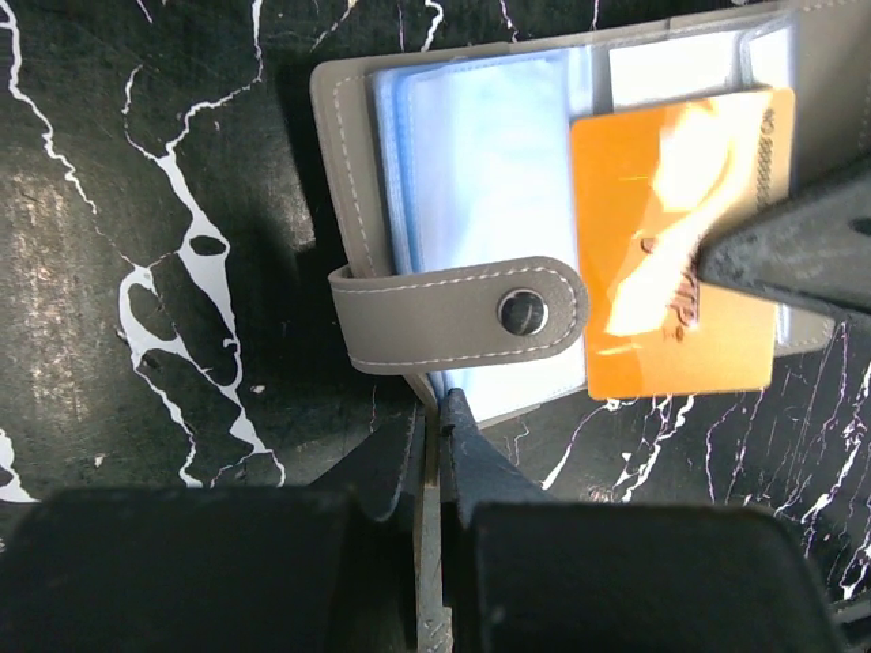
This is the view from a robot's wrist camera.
**Question:** What's the approach distance from the fingertips to the card holder at (833,30)?
A) 7 cm
B) 30 cm
C) 14 cm
**Answer:** A) 7 cm

**Question:** I want to know how far the orange credit card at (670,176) is from the camera.
A) 9 cm
B) 14 cm
C) 6 cm
**Answer:** B) 14 cm

**Question:** What side-to-side motion aligns the claw with the orange credit card?
A) 6 cm to the left
B) 6 cm to the right
**Answer:** B) 6 cm to the right

**Question:** Is the card holder at (833,30) right of the gripper or left of it?
A) right
B) left
**Answer:** A) right

